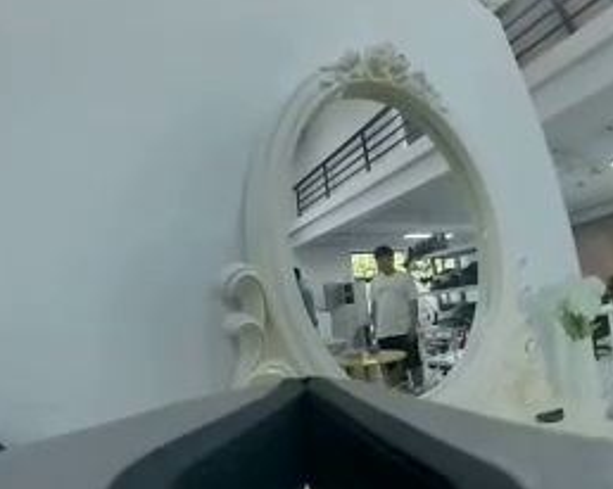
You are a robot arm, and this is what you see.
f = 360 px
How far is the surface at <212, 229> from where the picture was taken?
Around 48.6 cm.
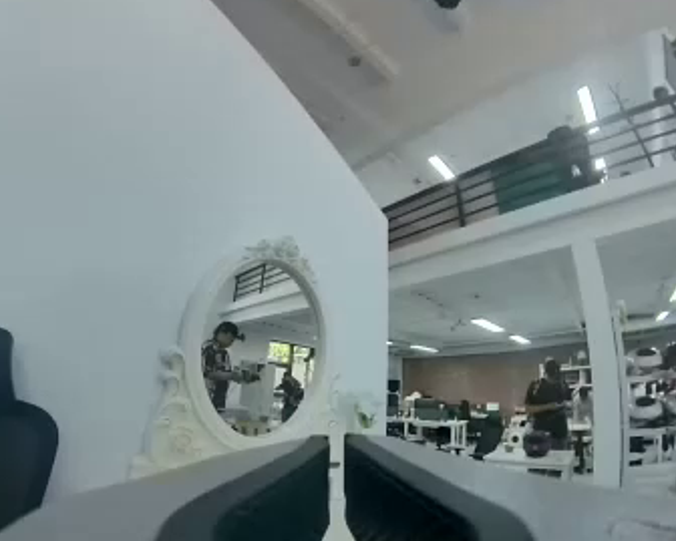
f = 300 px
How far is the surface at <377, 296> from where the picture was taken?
Around 144.0 cm.
